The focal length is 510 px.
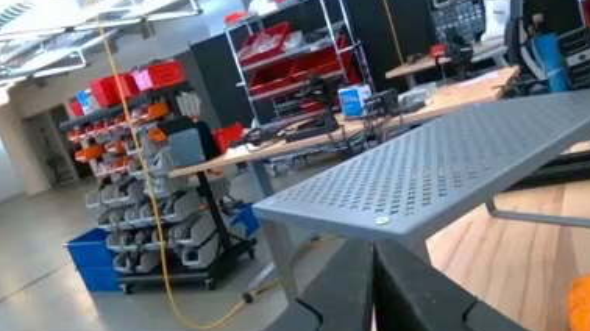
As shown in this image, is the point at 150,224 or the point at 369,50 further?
the point at 369,50

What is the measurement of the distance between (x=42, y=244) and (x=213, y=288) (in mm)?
2915

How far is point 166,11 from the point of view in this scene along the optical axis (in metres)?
5.408

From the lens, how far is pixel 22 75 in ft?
17.751

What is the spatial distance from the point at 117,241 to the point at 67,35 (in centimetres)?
296.0

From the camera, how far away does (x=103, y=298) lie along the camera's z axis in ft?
11.683

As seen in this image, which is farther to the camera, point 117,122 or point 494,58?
point 494,58

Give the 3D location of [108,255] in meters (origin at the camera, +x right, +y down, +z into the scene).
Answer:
(-1.290, 0.626, 3.580)

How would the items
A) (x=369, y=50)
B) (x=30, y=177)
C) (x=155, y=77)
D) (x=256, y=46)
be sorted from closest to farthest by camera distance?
1. (x=155, y=77)
2. (x=369, y=50)
3. (x=256, y=46)
4. (x=30, y=177)

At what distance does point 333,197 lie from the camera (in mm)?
424

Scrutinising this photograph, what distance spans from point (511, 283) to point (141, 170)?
2783mm

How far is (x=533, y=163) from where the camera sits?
359 millimetres

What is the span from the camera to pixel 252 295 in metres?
2.783

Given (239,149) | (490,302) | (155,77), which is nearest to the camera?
(490,302)

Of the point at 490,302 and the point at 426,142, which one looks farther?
the point at 426,142

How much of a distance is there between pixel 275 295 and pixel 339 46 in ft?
8.688

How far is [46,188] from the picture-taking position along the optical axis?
5815 mm

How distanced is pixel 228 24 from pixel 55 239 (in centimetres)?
273.2

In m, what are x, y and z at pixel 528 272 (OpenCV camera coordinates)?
(0.237, 0.108, 0.494)

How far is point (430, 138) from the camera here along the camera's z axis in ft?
1.721

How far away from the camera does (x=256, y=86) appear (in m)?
5.061

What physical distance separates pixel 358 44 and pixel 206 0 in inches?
71.56

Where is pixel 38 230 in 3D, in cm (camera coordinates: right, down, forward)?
(-269.6, 68.7, 546.9)
